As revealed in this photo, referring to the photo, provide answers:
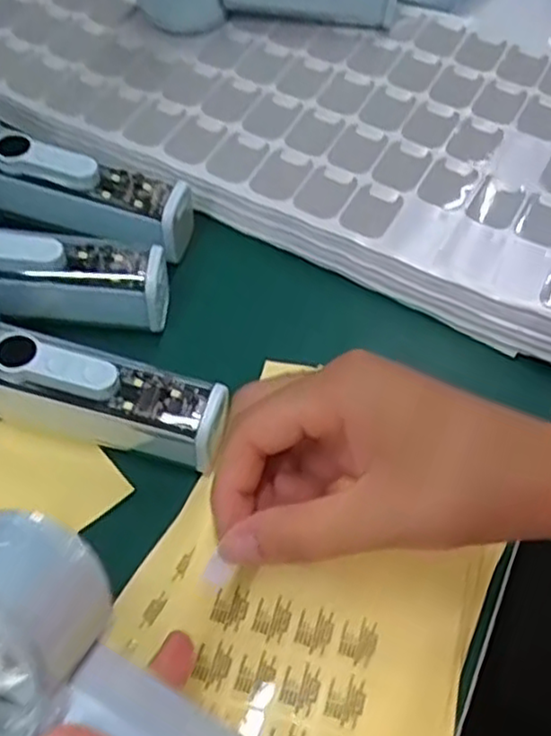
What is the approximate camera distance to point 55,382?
29.1cm

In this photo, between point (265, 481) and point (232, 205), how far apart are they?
0.176 m

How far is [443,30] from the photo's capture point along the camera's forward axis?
1.484 feet

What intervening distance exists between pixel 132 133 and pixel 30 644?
11.90 inches

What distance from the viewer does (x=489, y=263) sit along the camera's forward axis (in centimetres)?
35.2

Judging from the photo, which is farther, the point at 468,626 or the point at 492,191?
the point at 492,191

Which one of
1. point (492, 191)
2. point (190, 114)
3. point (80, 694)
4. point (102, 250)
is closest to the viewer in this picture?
point (80, 694)

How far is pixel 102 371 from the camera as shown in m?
0.291

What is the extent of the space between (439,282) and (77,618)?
230 mm

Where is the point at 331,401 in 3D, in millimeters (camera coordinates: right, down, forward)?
(18, 11, 230)

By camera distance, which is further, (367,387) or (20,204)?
(20,204)

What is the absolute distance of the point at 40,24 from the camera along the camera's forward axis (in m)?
0.454

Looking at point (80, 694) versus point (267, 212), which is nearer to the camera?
point (80, 694)

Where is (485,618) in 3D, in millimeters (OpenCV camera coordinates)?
(80, 96, 263)

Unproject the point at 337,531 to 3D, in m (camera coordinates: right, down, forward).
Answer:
(0.020, 0.054, 0.229)

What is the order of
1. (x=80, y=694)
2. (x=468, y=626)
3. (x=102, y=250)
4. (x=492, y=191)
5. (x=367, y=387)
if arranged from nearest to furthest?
1. (x=80, y=694)
2. (x=367, y=387)
3. (x=468, y=626)
4. (x=102, y=250)
5. (x=492, y=191)

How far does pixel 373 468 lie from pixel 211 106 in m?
0.269

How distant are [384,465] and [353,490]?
13mm

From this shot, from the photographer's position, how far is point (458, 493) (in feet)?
0.725

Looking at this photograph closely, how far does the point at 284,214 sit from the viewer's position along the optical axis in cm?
37.1

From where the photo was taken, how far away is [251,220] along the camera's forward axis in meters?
0.383

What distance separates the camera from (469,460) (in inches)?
8.62

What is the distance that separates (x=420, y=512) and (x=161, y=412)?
119mm
